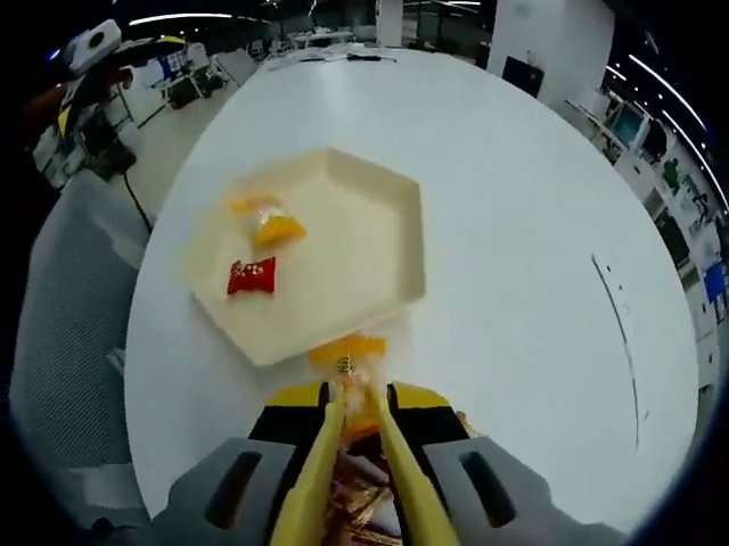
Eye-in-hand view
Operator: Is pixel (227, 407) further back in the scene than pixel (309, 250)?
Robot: No
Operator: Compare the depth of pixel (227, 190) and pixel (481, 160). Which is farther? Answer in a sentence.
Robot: I'd go with pixel (481, 160).
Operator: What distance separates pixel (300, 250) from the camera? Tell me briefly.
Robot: 20.3 cm, roughly.
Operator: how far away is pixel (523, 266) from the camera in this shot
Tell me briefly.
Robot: 20.0 cm or so.
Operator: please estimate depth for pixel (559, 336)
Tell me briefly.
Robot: 16.3 cm.
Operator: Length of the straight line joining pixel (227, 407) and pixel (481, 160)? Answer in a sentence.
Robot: It comes to 41.1 cm.
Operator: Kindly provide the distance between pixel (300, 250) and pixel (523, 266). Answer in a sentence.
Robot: I get 21.4 cm.
